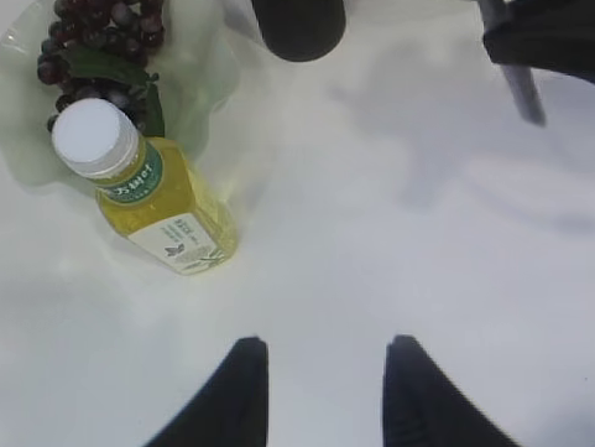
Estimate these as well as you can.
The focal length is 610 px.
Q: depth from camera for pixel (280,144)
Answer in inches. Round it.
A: 21
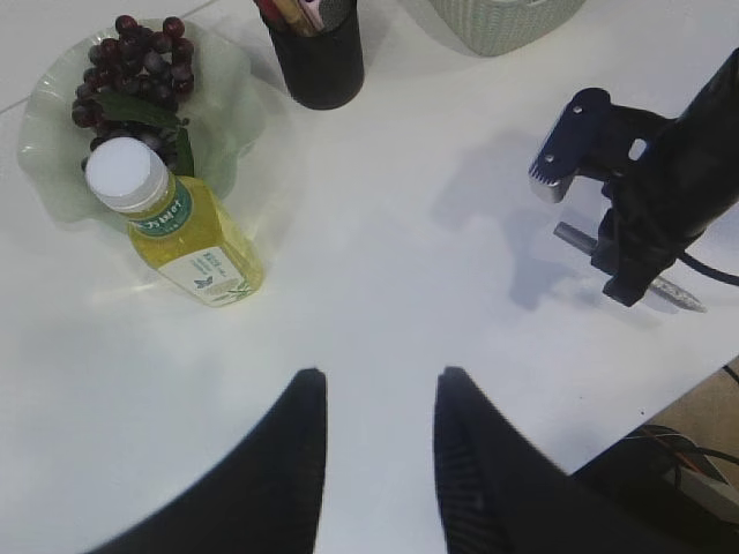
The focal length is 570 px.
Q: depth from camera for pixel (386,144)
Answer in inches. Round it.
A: 21
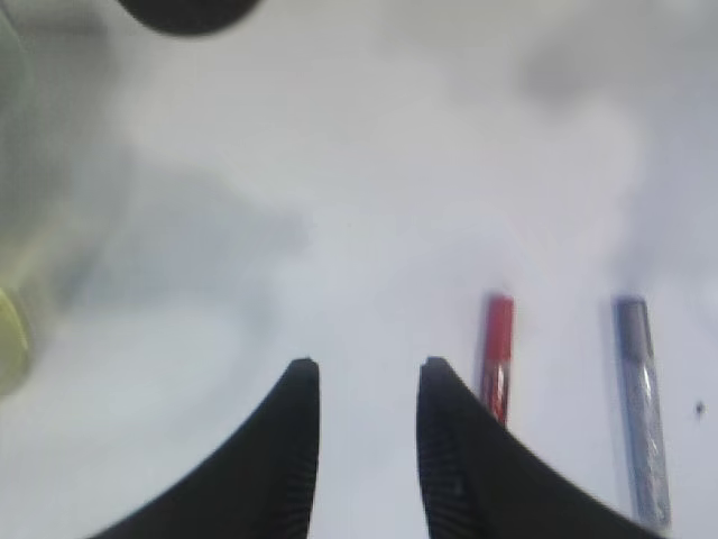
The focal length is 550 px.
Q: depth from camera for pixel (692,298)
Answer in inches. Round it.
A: 11
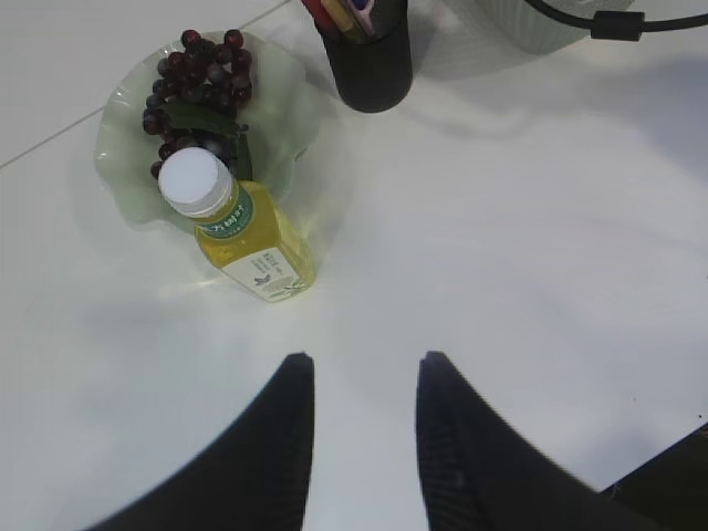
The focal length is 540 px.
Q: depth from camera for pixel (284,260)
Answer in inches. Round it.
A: 17
